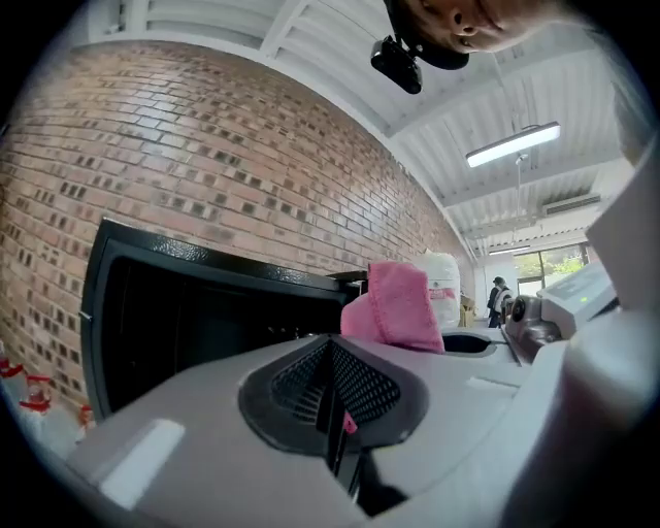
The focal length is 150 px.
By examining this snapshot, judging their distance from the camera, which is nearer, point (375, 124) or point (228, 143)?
point (228, 143)

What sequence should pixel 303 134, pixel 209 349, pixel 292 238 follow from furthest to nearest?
pixel 303 134
pixel 292 238
pixel 209 349

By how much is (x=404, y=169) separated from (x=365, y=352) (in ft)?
6.213

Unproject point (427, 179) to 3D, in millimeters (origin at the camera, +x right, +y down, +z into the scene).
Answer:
(1484, -1216, 1978)

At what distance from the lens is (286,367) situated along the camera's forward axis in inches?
2.56

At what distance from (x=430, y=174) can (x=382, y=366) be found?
2703mm

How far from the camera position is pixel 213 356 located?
340 mm

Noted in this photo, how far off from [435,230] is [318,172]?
5.682 feet

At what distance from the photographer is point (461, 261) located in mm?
2694

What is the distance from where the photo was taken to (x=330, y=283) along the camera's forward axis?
0.233 m

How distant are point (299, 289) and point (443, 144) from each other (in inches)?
94.13

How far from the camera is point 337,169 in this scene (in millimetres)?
820

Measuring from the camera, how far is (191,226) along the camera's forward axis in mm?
396

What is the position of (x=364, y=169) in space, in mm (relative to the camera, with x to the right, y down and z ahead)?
(245, -631, 982)

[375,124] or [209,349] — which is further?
[375,124]

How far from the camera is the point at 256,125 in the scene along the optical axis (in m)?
0.554

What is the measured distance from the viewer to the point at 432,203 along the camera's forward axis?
186.8 cm

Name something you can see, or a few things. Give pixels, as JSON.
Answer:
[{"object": "white ribbed ceiling", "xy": [484, 98]}, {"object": "lit tube lamp", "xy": [513, 144]}, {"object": "window", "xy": [553, 268]}]
